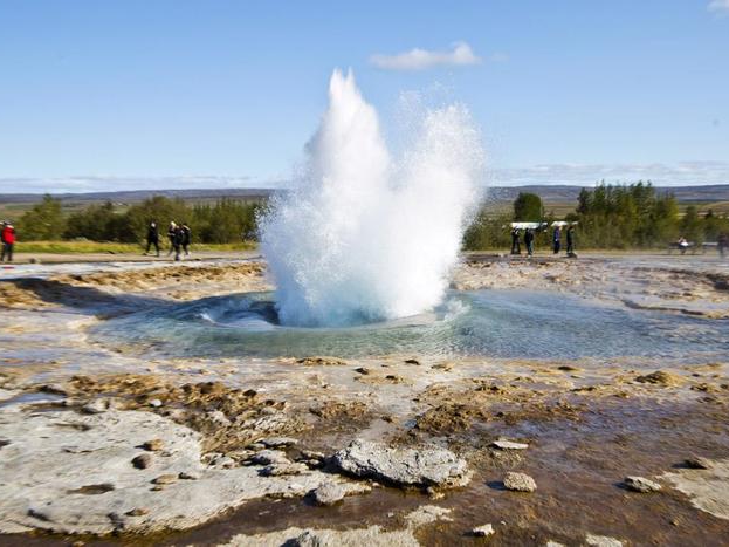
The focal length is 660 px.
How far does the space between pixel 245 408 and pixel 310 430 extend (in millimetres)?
926

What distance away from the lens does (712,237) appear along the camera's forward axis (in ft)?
134

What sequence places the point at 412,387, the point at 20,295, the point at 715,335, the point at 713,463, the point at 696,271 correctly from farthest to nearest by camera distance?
the point at 696,271, the point at 20,295, the point at 715,335, the point at 412,387, the point at 713,463

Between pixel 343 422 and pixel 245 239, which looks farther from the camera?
pixel 245 239

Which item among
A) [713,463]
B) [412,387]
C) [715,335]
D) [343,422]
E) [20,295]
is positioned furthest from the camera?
[20,295]

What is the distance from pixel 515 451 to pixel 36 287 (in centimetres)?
1320

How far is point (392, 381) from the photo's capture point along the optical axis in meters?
7.62

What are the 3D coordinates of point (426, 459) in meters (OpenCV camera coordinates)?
(0.47, 1.40, 4.96)

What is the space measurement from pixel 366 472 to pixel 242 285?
15.5 meters

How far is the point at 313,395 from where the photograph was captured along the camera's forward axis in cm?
695

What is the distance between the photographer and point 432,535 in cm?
395

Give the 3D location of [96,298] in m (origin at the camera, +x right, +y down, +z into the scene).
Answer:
(-6.25, 0.57, 15.53)

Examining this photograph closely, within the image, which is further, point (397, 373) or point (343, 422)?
point (397, 373)

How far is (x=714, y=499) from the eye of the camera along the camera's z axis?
14.6ft

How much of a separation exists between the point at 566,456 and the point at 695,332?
7845 millimetres

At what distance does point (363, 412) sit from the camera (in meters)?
6.38

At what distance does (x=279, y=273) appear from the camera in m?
13.8

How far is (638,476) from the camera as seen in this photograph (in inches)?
191

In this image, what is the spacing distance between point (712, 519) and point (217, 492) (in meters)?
3.25

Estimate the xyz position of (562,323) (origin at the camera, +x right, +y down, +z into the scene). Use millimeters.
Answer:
(3813, 970, 12657)

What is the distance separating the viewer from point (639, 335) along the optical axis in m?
11.4

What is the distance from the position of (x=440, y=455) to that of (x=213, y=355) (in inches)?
212
